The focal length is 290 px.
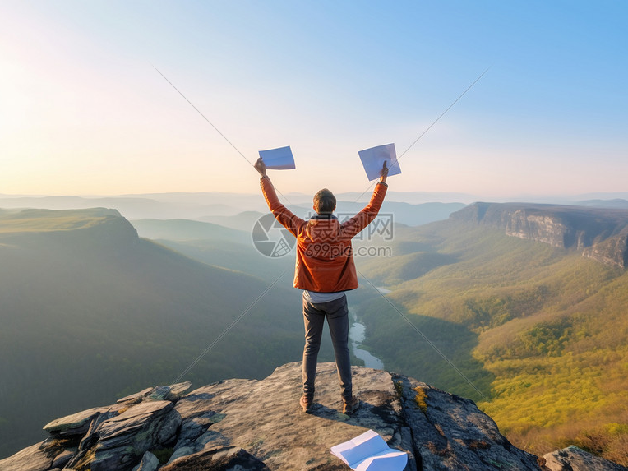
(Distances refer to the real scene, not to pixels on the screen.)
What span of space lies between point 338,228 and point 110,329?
70084 millimetres

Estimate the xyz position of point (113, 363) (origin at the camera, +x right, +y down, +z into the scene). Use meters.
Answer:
(-34.44, 22.21, 51.00)

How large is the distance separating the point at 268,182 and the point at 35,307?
231 feet

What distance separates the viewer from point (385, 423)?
607 centimetres

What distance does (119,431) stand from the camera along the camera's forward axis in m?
6.07

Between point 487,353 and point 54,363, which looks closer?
point 54,363

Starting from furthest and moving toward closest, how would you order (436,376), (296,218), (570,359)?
(436,376) → (570,359) → (296,218)

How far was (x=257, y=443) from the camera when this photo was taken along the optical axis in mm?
5697

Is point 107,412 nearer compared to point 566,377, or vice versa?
point 107,412

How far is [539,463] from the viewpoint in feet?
20.5

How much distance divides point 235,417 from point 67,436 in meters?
4.37

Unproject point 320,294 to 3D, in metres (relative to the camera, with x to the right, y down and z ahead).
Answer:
(0.14, 1.21, 5.88)

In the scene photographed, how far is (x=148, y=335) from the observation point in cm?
6205

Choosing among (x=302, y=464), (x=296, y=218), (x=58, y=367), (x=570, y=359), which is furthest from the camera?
(x=570, y=359)

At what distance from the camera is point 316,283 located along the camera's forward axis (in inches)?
229

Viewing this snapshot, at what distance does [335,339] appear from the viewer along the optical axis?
6.09 metres

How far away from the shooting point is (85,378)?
1889 inches

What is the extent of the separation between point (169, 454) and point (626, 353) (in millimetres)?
83786

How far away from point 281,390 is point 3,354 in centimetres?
6154

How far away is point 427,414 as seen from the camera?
707cm

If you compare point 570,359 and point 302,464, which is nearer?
point 302,464

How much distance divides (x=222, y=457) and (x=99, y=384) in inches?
2277

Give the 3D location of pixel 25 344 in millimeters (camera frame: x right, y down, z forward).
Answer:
(-46510, 17633, 48249)
